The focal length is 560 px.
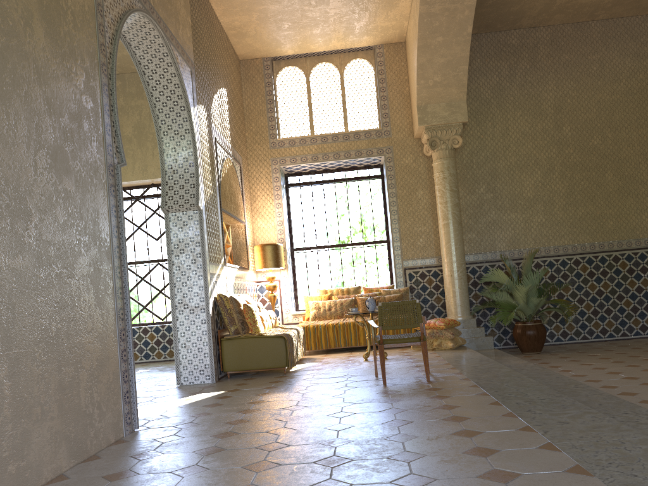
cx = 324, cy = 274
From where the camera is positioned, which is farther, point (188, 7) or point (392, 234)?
point (392, 234)

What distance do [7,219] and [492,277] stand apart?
11.2 m

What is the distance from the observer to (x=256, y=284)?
14.9 m

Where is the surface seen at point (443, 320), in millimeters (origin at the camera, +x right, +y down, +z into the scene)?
(2646, 1025, 12430)

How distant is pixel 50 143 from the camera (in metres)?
5.18

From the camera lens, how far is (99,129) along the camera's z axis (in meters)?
6.23

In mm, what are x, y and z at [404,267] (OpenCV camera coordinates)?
(2124, -183, 14753)

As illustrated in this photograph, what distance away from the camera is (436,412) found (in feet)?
20.0

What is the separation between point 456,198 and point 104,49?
9403mm

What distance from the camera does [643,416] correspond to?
19.4 feet

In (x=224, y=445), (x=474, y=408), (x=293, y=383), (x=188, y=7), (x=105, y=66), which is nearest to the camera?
(x=224, y=445)

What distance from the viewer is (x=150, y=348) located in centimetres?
1513

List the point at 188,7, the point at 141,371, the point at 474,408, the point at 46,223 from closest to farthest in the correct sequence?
the point at 46,223 → the point at 474,408 → the point at 188,7 → the point at 141,371

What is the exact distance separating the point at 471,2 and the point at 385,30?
9.39 ft

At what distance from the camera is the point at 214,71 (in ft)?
39.7

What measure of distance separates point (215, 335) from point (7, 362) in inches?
238

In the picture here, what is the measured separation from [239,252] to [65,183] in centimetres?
830

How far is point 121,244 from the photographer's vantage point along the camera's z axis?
6549 millimetres

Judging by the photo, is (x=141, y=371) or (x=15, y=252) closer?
(x=15, y=252)

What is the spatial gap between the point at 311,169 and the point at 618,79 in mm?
8389

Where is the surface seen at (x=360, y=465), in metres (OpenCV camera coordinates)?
(0.29, 1.51, 4.44)

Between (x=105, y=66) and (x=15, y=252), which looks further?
(x=105, y=66)

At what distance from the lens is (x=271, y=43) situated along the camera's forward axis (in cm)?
1445
